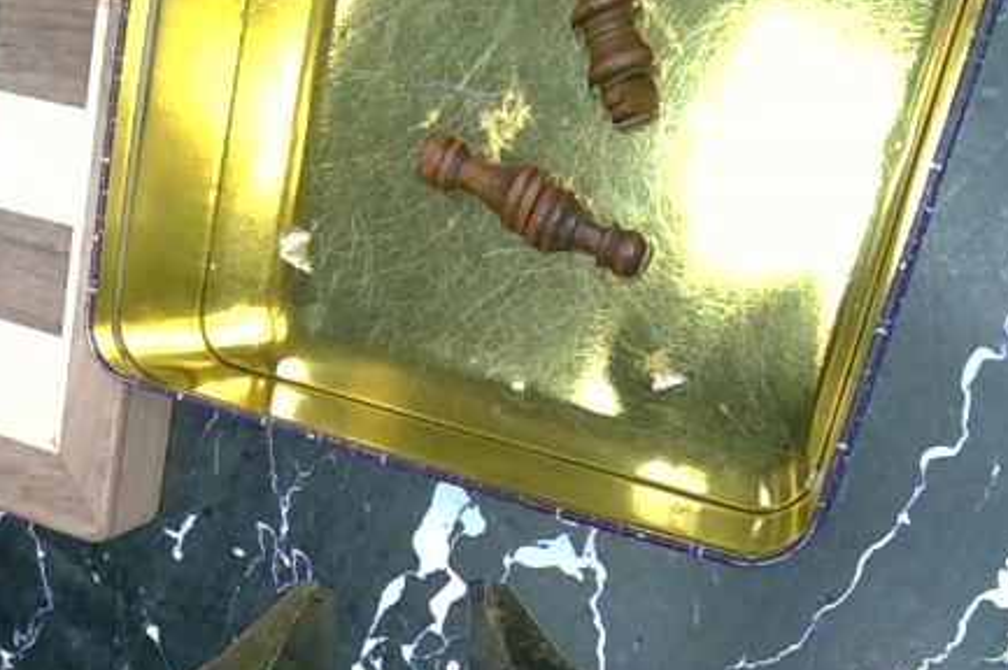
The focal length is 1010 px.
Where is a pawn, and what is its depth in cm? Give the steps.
Location: (529, 201)
Opposite edges: (425, 142), (641, 269)
Span in the image = √((641 − 425)² + (269 − 142)²) = 251 px
Physical span ≈ 5.9 cm
Depth = focal length × physical span / span in the image = 1010 × 5.9 / 251 = 23.7 cm
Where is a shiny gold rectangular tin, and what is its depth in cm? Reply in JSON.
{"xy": [324, 294], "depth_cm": 27.0}
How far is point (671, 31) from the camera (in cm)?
23.1
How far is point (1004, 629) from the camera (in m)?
0.24
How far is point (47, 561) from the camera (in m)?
0.32
